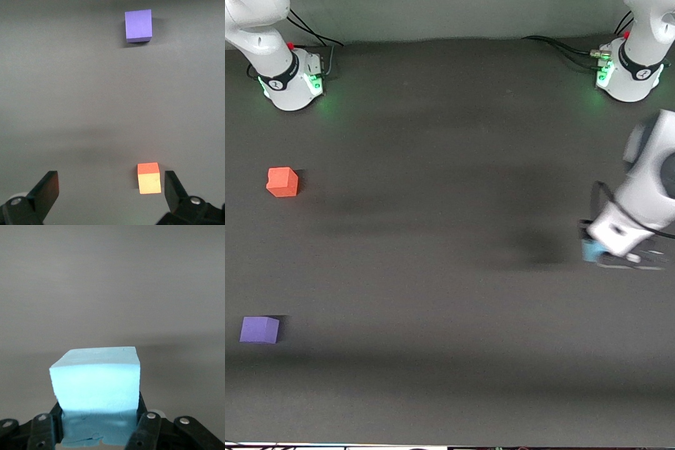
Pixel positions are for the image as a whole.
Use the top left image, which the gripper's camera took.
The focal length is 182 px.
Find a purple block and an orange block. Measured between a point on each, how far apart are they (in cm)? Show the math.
Purple block: at (138, 25), depth ~ 42.8 cm
Orange block: at (149, 178), depth ~ 50.1 cm
Difference in the image plane ~ 39.0 cm
Depth difference = 50.1 - 42.8 = 7.3 cm
Straight-line distance = sqrt(difference in the image plane**2 + depth difference**2) = sqrt(39.0**2 + 7.3**2) = 39.7 cm
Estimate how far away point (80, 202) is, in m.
0.61
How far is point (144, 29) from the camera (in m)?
0.43
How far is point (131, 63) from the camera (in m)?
0.50
